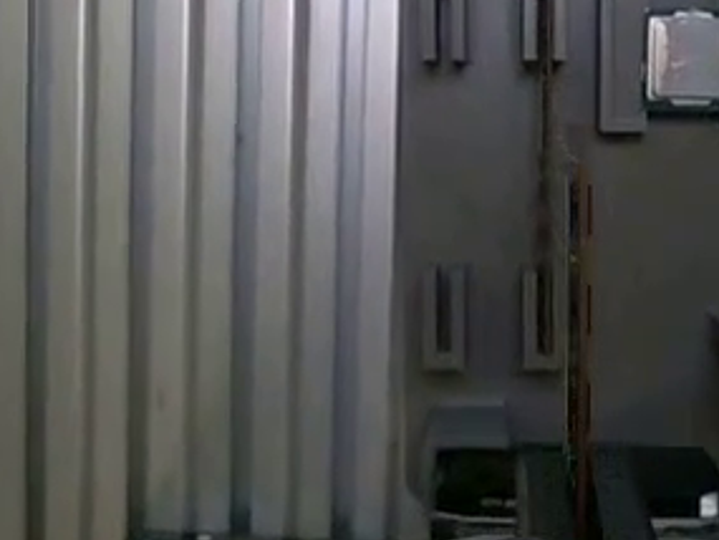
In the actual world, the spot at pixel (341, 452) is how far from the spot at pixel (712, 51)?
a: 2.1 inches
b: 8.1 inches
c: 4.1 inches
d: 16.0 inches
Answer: b
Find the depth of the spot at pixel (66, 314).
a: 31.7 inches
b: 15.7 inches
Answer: b
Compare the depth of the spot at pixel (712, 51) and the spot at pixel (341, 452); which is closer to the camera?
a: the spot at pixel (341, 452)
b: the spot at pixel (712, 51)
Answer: b
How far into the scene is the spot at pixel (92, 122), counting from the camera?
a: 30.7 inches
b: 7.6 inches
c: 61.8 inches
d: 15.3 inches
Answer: d
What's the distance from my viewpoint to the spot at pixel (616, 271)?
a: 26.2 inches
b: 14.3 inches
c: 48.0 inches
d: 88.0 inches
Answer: b
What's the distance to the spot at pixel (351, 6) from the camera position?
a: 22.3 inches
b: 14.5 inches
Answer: b
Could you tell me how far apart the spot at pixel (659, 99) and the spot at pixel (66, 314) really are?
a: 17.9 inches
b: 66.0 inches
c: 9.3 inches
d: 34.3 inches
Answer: c
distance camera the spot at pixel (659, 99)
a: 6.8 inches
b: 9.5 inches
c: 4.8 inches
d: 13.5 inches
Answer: d
